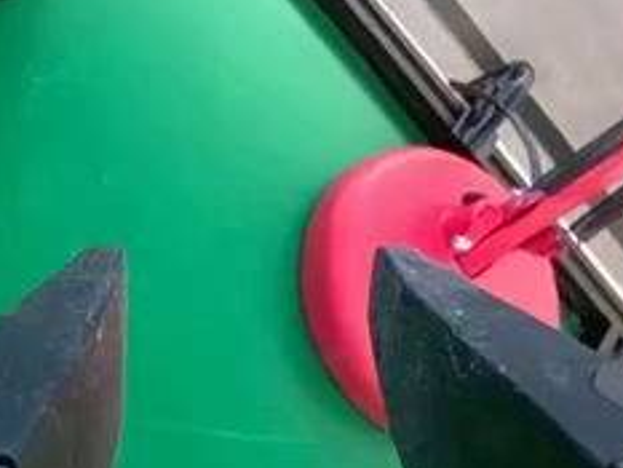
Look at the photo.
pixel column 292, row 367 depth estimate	0.42 m
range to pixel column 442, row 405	0.09 m
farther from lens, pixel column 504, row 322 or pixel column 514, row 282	Pixel column 514, row 282
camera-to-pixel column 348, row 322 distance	0.42 m
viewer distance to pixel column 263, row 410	0.40 m
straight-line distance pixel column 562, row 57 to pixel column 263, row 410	1.77 m
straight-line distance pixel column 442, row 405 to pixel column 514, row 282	0.39 m
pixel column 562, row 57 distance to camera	2.00 m
